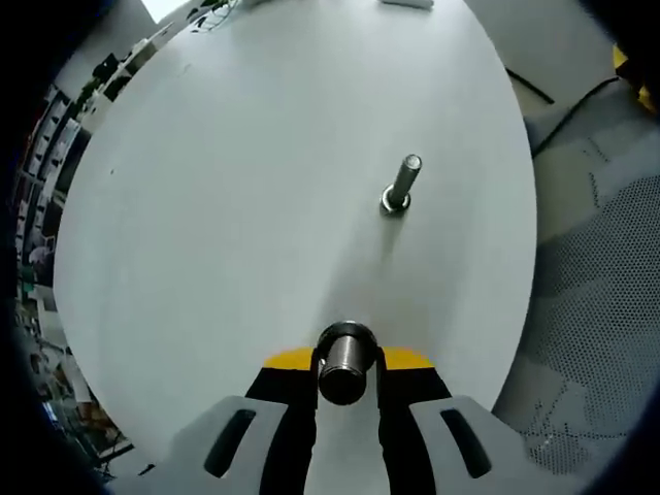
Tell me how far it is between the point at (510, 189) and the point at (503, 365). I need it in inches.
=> 6.3
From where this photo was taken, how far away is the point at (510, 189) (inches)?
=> 6.1
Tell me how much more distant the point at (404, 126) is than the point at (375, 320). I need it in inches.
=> 0.9
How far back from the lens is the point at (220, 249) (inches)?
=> 6.3
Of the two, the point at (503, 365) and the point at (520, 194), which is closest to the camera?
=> point at (503, 365)
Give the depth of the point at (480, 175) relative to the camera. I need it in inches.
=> 6.2
